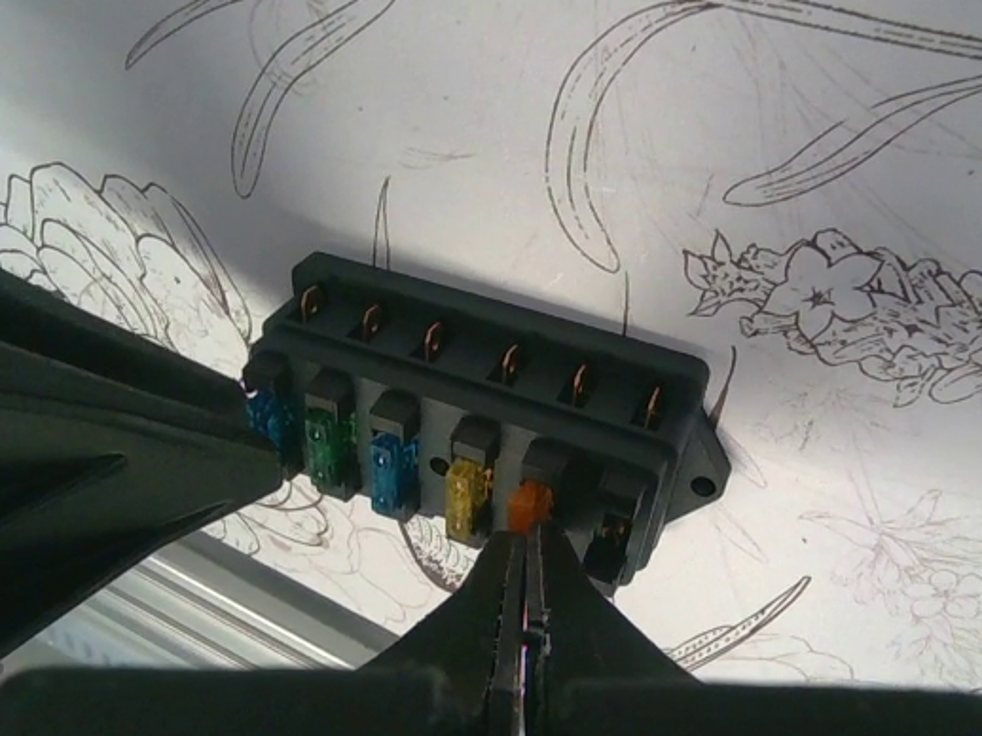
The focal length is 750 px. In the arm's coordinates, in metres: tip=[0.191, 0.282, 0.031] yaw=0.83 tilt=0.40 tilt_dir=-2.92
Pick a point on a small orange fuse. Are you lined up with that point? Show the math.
Small orange fuse: pixel (531, 505)
Spot straight below the gripper: (562, 434)
Gap right in the picture: about 0.006 m (as if seen from straight overhead; perspective puts the point's pixel left of the landing spot)
Gap up in the picture: about 0.011 m (as if seen from straight overhead; perspective puts the point's pixel below the landing spot)
Picture right, in the arm's axes = (cos(yaw), sin(yaw)) = (cos(0.83), sin(0.83)) = (0.675, 0.738)
Picture up, in the arm's axes = (-sin(yaw), cos(yaw)) = (-0.738, 0.675)
Move = gap right * picture right + gap up * picture up = 0.006 * (0.675, 0.738) + 0.011 * (-0.738, 0.675) = (-0.004, 0.012) m
New position = tip + move = (0.191, 0.282) + (-0.004, 0.012) = (0.187, 0.294) m
Length of the move = sqrt((-0.004)^2 + 0.012^2) = 0.013 m
Lined up (within 0.02 m)? 0.013 < 0.02, so yes
